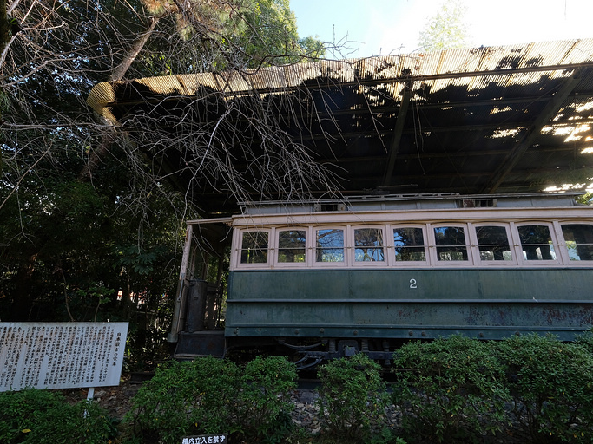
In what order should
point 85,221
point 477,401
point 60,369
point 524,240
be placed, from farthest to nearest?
point 85,221 → point 524,240 → point 60,369 → point 477,401

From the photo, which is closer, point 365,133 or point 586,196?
point 365,133

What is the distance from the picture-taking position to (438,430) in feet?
9.90

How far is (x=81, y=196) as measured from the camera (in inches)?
227

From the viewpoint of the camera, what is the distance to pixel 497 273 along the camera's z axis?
194 inches

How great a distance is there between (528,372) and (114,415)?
481 cm

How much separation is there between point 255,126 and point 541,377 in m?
3.36

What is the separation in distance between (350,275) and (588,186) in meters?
7.41

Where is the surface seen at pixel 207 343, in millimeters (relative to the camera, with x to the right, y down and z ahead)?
(-1476, 2021, 5521)

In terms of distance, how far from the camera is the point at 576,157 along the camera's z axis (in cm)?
753

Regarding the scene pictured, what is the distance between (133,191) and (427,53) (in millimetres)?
4439

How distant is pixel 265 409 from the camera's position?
3.27 m

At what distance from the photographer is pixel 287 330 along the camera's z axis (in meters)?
5.19

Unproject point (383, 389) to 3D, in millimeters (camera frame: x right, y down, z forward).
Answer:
(933, 1803, 3532)

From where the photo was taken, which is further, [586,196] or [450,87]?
[586,196]

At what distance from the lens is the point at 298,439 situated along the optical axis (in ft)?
10.7

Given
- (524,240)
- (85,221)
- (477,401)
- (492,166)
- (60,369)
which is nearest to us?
(477,401)

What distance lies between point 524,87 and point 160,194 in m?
7.03

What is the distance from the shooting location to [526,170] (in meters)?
8.26

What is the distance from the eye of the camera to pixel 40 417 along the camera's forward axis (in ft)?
9.01

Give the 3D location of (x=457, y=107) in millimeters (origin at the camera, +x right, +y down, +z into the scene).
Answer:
(2971, -2096, 6058)

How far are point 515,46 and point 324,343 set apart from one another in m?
5.17

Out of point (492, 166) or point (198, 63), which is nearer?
point (198, 63)
